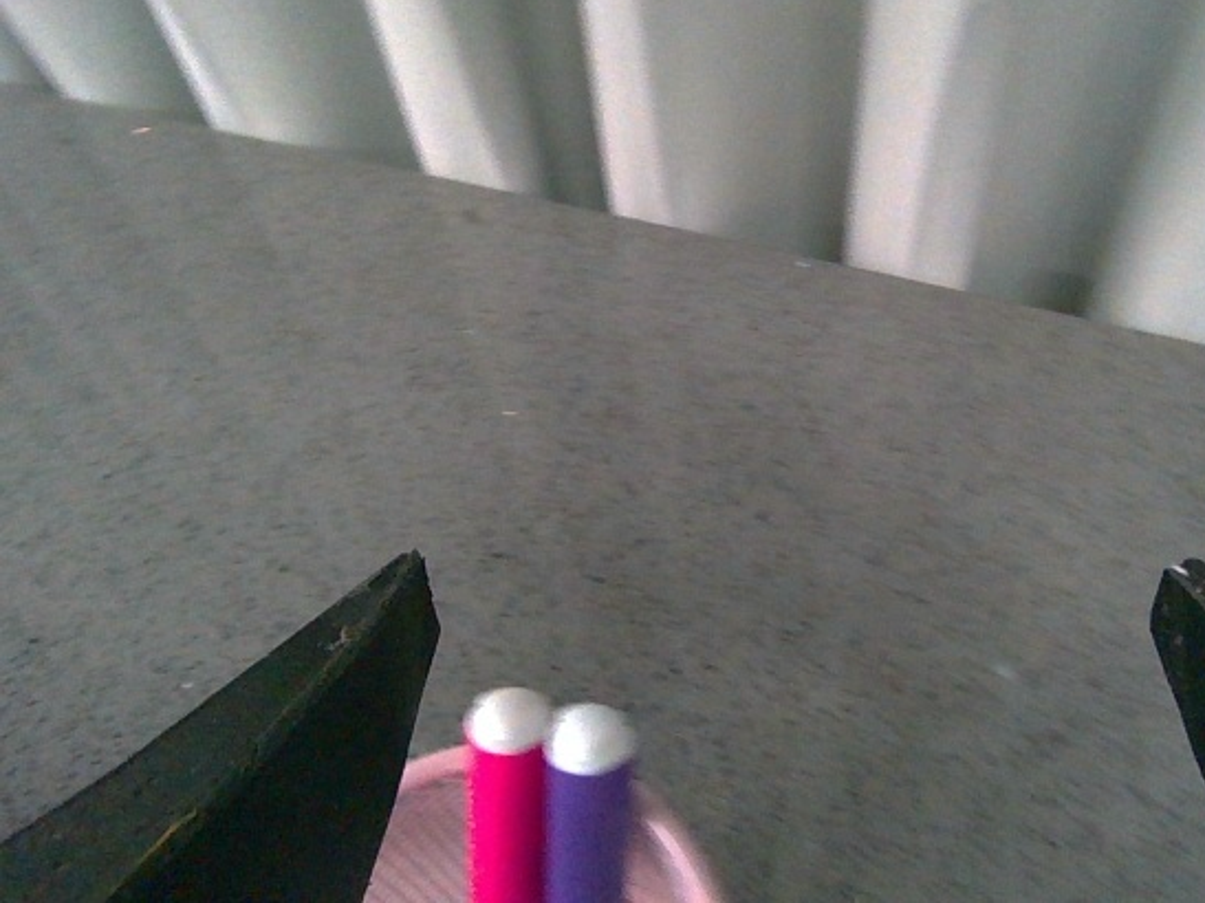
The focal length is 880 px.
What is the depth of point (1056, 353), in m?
0.379
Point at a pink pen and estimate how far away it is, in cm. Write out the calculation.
Position in the image: (507, 721)
Edges: (470, 795), (543, 795)
Size in pixels = 543 - 470 = 73 px
Physical size ~ 1.3 cm
Distance from the camera = focal length * physical size / size in pixels = 880 * 1.3 / 73 = 15.7 cm
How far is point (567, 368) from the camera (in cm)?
38.9
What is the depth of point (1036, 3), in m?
0.317
